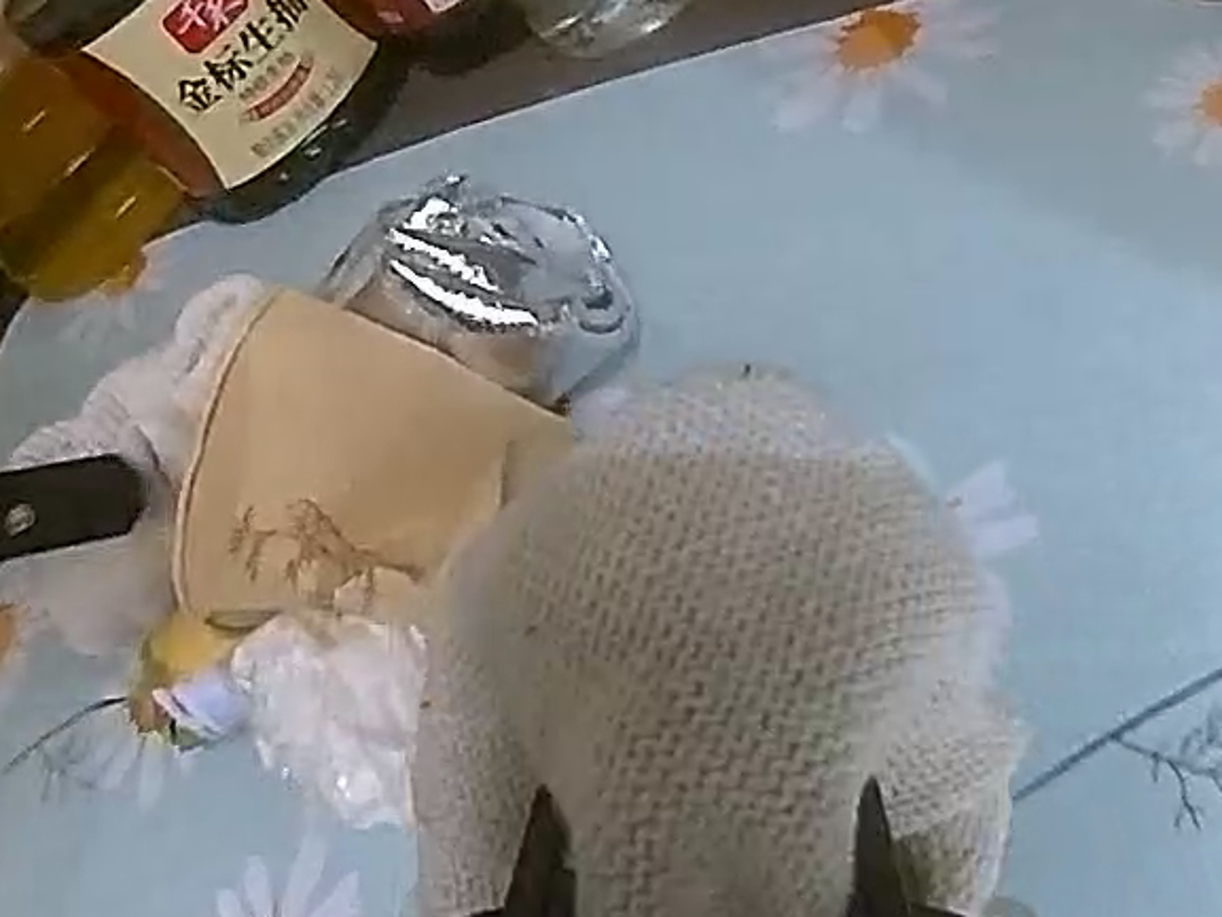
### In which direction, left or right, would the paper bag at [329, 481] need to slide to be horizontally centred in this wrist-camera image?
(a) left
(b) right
b

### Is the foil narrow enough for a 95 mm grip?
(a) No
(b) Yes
b

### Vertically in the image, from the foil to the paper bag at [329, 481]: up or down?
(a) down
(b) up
a

